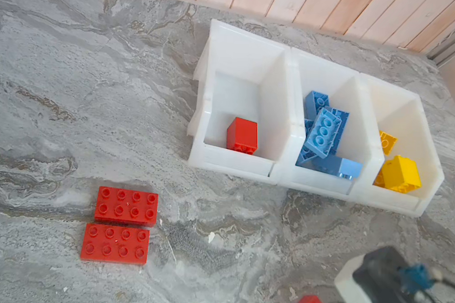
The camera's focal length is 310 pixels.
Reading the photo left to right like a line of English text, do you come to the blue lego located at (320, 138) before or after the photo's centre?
after
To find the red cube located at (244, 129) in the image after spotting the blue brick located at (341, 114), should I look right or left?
left
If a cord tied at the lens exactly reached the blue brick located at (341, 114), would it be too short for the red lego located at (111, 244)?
no
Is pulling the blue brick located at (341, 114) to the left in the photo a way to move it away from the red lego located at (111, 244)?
no
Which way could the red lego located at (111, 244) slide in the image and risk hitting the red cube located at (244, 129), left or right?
right
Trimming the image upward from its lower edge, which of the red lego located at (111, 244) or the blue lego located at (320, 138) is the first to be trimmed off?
the red lego
